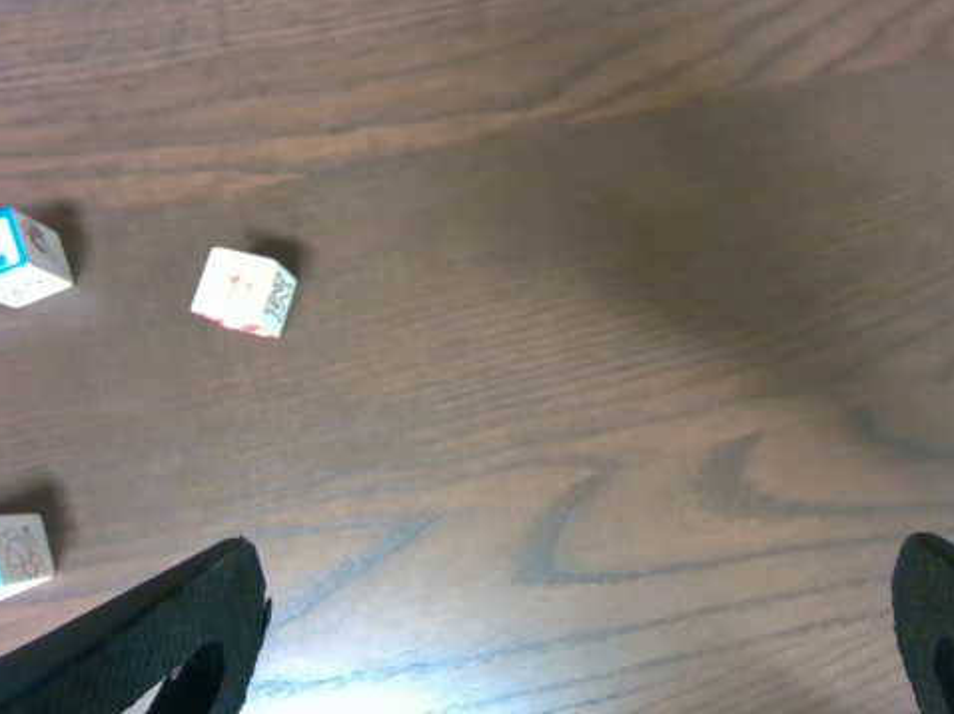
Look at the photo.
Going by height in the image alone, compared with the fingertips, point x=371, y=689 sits lower.
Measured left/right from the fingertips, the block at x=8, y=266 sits 24.3 cm left.
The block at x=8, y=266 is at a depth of 27.6 cm.
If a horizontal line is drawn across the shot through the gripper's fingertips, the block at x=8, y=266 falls above it.
